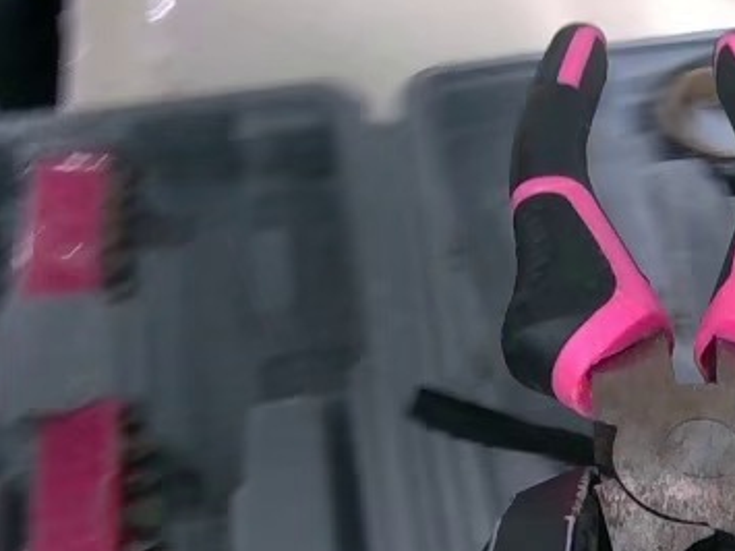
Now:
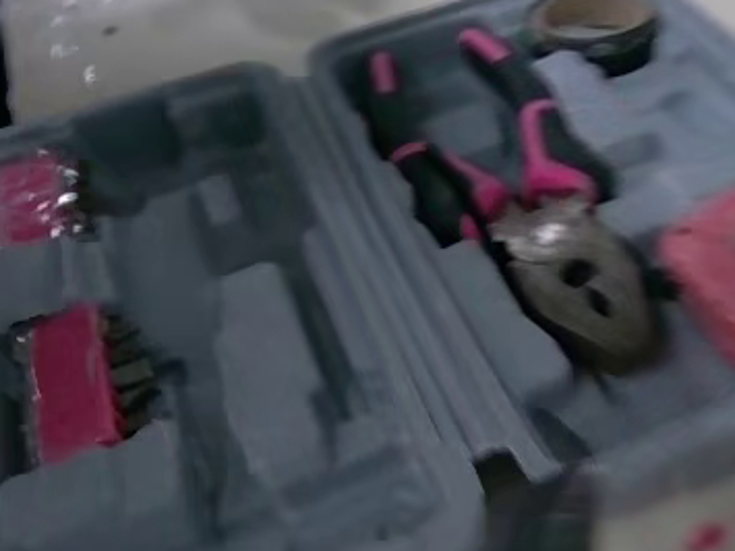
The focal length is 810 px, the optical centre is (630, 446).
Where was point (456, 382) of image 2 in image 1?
out of view
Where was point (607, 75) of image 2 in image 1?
[730, 202]
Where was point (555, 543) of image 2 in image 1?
on the gripper
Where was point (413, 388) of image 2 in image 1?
out of view
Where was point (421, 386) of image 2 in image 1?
out of view
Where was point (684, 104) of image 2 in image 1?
out of view
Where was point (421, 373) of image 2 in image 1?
out of view
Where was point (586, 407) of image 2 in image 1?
out of view
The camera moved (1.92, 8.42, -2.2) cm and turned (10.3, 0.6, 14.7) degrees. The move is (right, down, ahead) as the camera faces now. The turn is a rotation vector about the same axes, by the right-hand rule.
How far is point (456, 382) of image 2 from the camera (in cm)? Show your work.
Same point in image 1: out of view, so can't triangulate
Depth by eye ≈ 16.6 cm
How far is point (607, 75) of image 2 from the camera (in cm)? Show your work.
Same point in image 1: (730, 202)
Lens distortion: small
With the camera's turn undone = (730, 202) rotated by (-10.3, -0.6, -14.7) degrees = (673, 337)
Shift in y = 337 − 75 = 262 px
Pixels from centre = 337 − 446 = -109 px
Depth = (focal length × move down − pixels from centre × move ahead) / shift = (810 × 8.42 − (-109) × (-2.2)) / 262 = (6820.2 − 239.8) / 262 = 6580.4 / 262 = 25.1 cm
